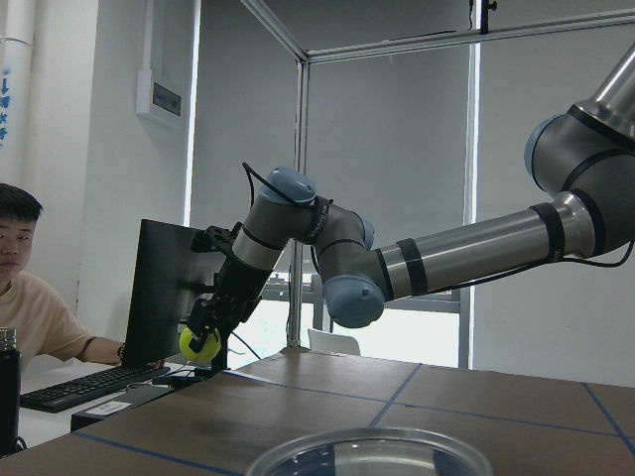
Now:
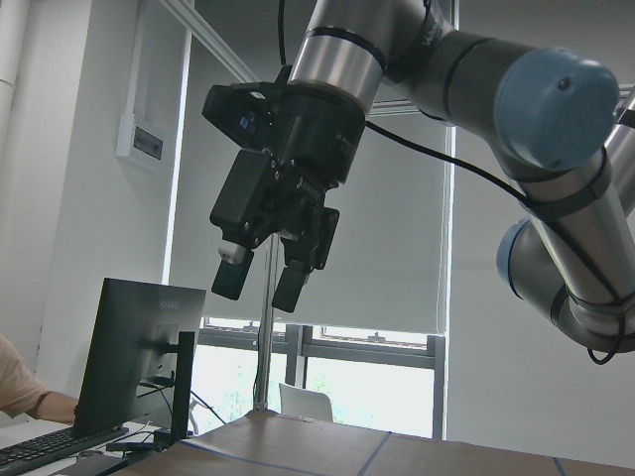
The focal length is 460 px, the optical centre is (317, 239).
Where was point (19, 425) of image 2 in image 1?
[69, 367]
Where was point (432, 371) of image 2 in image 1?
[456, 315]
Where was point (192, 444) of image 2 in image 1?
[234, 374]
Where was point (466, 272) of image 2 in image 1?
[491, 215]
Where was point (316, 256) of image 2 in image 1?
moved
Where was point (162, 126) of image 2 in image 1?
[179, 81]
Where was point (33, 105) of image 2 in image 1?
[52, 64]
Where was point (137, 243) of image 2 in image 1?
[162, 200]
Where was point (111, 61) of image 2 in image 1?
[125, 16]
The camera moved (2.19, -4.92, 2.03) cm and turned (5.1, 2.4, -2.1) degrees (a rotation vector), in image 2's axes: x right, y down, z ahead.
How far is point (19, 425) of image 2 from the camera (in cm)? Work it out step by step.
Same point in image 1: (69, 367)
Lens distortion: small
Corrected for the turn = (69, 367) rotated by (-5.1, -2.4, 2.1) degrees = (30, 406)
Parallax in y = 406 - 425 = -19 px
Pixels from centre = 406 - 239 = 167 px
Depth = (focal length * move down - pixels from centre * move ahead) / parallax = (460 * (-4.92) - 167 * 2.03) / (-19) = (-2263.2 - 339.01) / (-19) = -2602.21 / (-19) = 137.0 cm
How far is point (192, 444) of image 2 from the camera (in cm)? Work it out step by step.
Same point in image 1: (234, 374)
Lens distortion: small
Corrected for the turn = (234, 374) rotated by (-5.1, -2.4, 2.1) degrees = (205, 418)
Parallax in y = 418 - 444 = -26 px
Pixels from centre = 418 - 239 = 179 px
Depth = (focal length * move down - pixels from centre * move ahead) / parallax = (460 * (-4.92) - 179 * 2.03) / (-26) = (-2263.2 - 363.37) / (-26) = -2626.57 / (-26) = 101.0 cm
